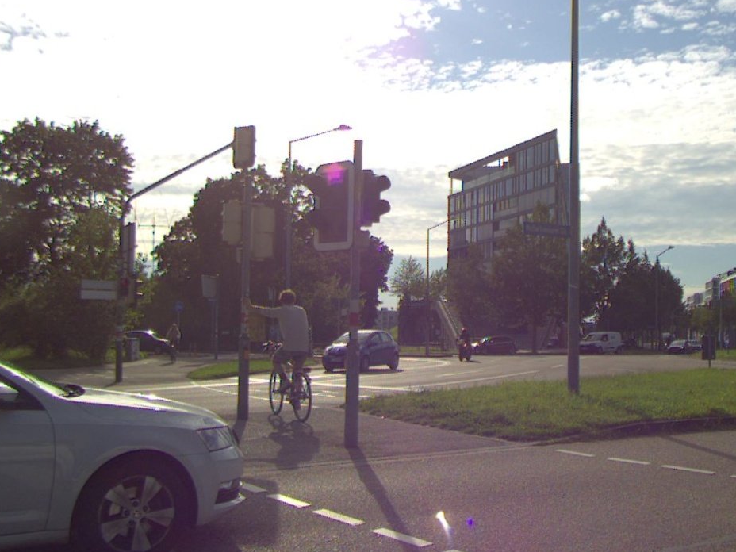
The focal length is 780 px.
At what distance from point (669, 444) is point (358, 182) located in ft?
15.3

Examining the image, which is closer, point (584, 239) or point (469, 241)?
point (469, 241)

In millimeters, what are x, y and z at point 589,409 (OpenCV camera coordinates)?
(3029, 1752, 10448)

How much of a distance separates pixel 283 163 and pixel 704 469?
208 feet

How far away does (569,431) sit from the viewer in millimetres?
9787

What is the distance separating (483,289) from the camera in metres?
64.1

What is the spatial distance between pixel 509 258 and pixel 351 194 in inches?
2497

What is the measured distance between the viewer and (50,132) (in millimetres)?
72102

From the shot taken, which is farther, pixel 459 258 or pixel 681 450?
pixel 459 258

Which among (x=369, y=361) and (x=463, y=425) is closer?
(x=463, y=425)

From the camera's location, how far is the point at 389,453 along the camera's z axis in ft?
27.5

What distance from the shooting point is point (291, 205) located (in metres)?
66.0

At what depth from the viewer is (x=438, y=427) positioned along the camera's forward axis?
1023cm

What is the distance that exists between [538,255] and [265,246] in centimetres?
6234

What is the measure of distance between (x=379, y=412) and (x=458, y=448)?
3.59 metres

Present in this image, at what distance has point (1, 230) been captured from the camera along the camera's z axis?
74629 mm

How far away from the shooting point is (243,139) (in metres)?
19.2

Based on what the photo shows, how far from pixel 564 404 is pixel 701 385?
13.2ft

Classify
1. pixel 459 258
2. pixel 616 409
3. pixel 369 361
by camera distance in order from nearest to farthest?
1. pixel 616 409
2. pixel 369 361
3. pixel 459 258

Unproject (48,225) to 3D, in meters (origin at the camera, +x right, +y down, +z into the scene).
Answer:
(-26.93, -4.04, 67.71)

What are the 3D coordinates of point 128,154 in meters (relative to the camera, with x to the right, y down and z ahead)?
(-22.31, -10.88, 75.03)

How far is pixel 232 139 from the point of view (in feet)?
62.5

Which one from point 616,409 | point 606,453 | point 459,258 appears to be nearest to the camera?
point 606,453
